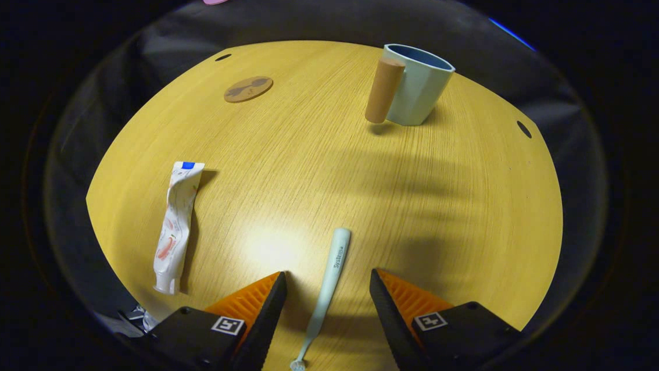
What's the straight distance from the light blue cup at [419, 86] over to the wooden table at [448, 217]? 15.0 cm
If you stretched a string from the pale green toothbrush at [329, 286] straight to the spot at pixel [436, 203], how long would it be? 13.2 cm
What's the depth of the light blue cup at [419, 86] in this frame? 14.5 cm
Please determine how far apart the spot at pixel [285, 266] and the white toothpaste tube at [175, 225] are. 11.8 cm
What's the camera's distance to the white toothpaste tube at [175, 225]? 13.0 cm
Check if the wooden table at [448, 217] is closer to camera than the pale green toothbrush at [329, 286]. no
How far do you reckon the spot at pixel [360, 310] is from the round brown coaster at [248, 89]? 35.0 cm
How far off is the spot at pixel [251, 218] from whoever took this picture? 15.5 cm
